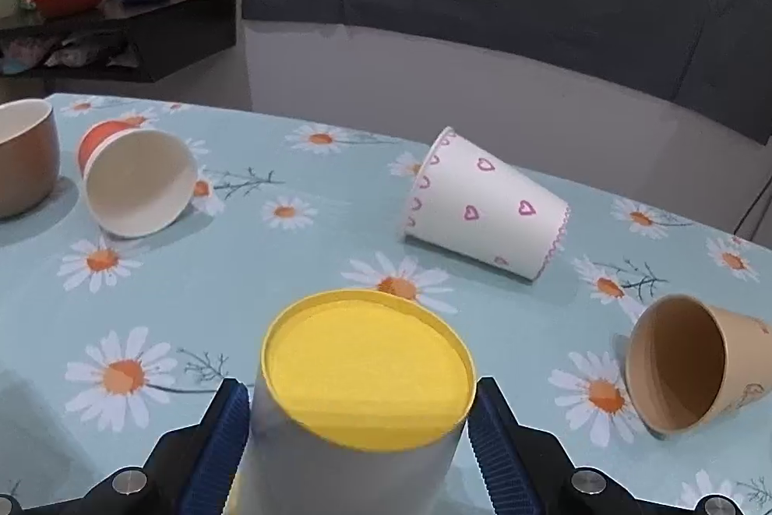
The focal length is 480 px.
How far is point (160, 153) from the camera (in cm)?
28.7
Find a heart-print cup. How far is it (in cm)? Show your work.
Pixel: (472, 206)
Edges: (417, 174), (550, 257)
Size in the image = sqrt((550 - 417)**2 + (257 - 174)**2) = 157 px
Real size ~ 9.1 cm
Depth = focal length * real size / size in the image = 480 * 9.1 / 157 = 27.8 cm
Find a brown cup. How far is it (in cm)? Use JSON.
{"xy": [697, 361], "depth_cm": 21.4}
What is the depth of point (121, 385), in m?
0.21
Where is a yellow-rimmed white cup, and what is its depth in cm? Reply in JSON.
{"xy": [364, 392], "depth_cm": 10.7}
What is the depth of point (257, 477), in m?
0.12
